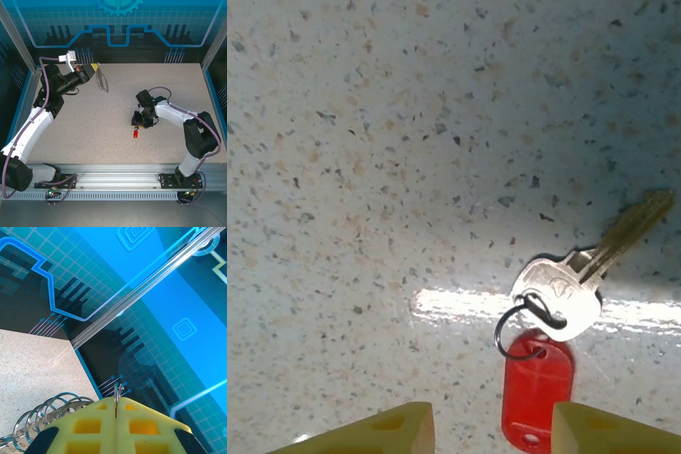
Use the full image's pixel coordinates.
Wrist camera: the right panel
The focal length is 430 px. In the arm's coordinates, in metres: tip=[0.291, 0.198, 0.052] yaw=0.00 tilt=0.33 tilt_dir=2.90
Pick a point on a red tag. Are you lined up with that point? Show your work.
Red tag: at (537, 393)
Going straight down, the gripper lands at: (534, 328)
Error right in the image ≈ 0.002 m
Error up in the image ≈ -0.024 m
Image right, in the arm's axes = (cos(yaw), sin(yaw)) = (cos(0.00), sin(0.00)) = (1.000, 0.000)
Image up, in the arm's axes = (-sin(yaw), cos(yaw)) = (0.000, 1.000)
Move = error right × image right + error up × image up = 0.002 × (1.000, 0.000) + (-0.024) × (0.000, 1.000) = (0.002, -0.024) m
New position = tip + move = (0.291, 0.198) + (0.002, -0.024) = (0.293, 0.174) m
Distance to move = √(0.002² + (-0.024)²) = 0.024 m
Lined up (within 0.02 m)? 0.024 ≥ 0.02, so no
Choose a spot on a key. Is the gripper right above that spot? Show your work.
Key: at (569, 289)
Going straight down, the gripper lands at: (534, 328)
Error right in the image ≈ 0.010 m
Error up in the image ≈ 0.015 m
Image right, in the arm's axes = (cos(yaw), sin(yaw)) = (cos(0.00), sin(0.00)) = (1.000, 0.000)
Image up, in the arm's axes = (-sin(yaw), cos(yaw)) = (0.000, 1.000)
Move = error right × image right + error up × image up = 0.010 × (1.000, 0.000) + 0.015 × (0.000, 1.000) = (0.010, 0.015) m
New position = tip + move = (0.291, 0.198) + (0.010, 0.015) = (0.301, 0.213) m
Distance to move = √(0.010² + 0.015²) = 0.018 m
Lined up (within 0.02 m)? 0.018 < 0.02, so yes
